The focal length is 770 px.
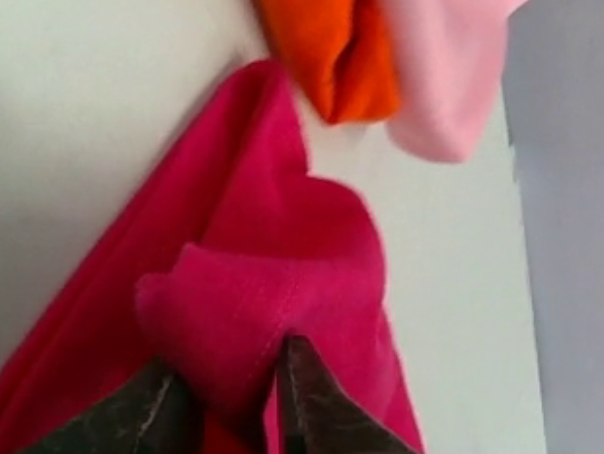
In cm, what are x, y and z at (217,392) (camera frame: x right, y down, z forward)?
(-1.4, 2.8, 12.6)

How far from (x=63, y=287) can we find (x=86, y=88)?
3.8 centimetres

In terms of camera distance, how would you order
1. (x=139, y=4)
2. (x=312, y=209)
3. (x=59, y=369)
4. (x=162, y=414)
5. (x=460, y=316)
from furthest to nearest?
(x=460, y=316) > (x=312, y=209) > (x=139, y=4) > (x=59, y=369) > (x=162, y=414)

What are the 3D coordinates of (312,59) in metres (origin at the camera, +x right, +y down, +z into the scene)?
(0.002, -0.042, 0.194)

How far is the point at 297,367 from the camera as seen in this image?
11.9 centimetres

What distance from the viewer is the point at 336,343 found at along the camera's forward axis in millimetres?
155

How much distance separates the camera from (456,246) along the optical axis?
14.12 inches

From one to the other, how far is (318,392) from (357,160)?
0.154 m

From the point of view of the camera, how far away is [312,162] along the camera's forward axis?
22.7 centimetres

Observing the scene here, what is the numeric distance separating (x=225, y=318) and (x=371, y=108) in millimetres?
97

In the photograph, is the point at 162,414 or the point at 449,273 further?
the point at 449,273

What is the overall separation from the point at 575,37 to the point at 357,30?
0.263 metres

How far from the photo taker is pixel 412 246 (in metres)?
0.305

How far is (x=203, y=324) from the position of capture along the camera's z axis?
0.414 ft

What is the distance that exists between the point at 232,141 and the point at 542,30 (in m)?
0.301

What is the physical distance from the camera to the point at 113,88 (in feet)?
0.498

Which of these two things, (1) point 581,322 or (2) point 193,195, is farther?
(1) point 581,322

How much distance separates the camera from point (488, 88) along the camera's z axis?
9.71 inches

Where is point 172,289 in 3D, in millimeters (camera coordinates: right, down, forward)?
(-22, 11, 129)

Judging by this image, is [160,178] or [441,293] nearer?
[160,178]

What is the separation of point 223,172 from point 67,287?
0.159 feet

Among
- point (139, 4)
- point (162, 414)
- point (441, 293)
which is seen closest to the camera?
point (162, 414)

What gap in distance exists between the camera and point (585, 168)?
474 millimetres
